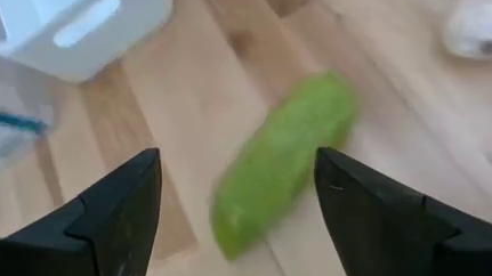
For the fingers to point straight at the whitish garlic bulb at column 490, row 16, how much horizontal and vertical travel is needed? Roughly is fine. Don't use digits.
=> Right: fourteen centimetres, up: three centimetres
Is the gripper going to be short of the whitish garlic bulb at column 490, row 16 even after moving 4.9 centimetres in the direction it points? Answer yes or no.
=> Yes
